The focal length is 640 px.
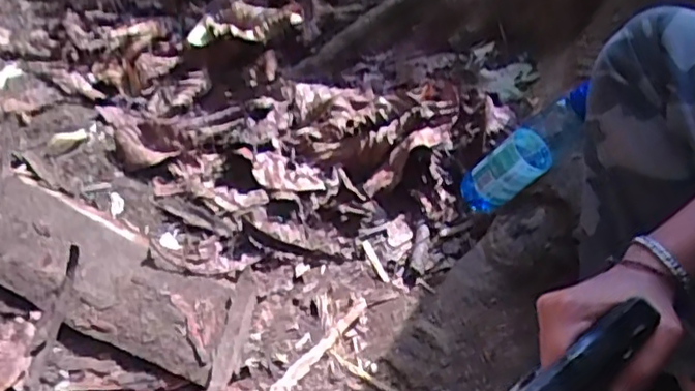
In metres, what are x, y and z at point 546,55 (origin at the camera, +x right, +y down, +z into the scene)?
(0.308, -0.217, 0.984)

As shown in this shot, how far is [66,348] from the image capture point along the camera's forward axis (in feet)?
2.289

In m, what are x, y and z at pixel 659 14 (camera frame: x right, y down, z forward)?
(0.291, -0.168, 0.593)

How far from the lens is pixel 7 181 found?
88.8 centimetres

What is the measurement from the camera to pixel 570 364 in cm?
39.9

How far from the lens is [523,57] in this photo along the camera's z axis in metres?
1.009

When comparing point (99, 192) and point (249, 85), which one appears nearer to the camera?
point (99, 192)

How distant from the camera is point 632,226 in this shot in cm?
57.4

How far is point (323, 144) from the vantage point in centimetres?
90.7

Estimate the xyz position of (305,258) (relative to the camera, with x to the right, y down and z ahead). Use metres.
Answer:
(-0.051, 0.077, 0.781)

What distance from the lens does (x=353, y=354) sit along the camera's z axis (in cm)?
68.5

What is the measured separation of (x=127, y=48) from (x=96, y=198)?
1.218ft

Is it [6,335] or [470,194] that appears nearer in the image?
[6,335]

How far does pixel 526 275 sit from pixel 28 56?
39.30 inches

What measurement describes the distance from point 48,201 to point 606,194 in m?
0.700

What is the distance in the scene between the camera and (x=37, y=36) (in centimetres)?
126.5

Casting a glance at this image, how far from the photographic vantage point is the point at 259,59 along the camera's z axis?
3.590 ft

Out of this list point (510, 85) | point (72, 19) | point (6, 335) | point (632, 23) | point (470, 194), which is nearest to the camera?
point (632, 23)

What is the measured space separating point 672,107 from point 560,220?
21.1cm

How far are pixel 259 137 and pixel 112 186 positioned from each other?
0.215m

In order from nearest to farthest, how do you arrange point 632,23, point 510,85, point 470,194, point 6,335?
point 632,23 < point 6,335 < point 470,194 < point 510,85

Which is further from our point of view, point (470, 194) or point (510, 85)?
point (510, 85)

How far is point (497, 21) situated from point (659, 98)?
532mm
